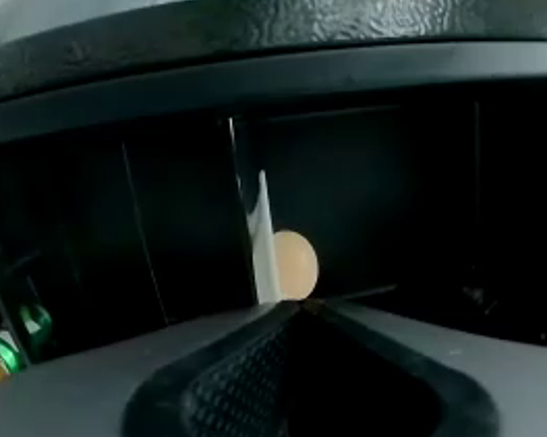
Q: Estimate, in the real 3D scene, the distance from the surface at (202, 17) to the surface at (332, 212). [centimetres] Roughly is fine. Format: JSON
A: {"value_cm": 34}
Q: Looking at this photo, what's the depth of the bun at (293, 264) in centimetres? Roughly is fine. Format: JSON
A: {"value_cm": 21}
Q: What distance is the surface at (30, 307) from the camera at in centimetres? Roughly is fine. Format: JSON
A: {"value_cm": 40}
Q: In this photo, does the surface at (191, 9) lie less than 4 cm from the point the shot was taken from? Format: JSON
A: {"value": false}
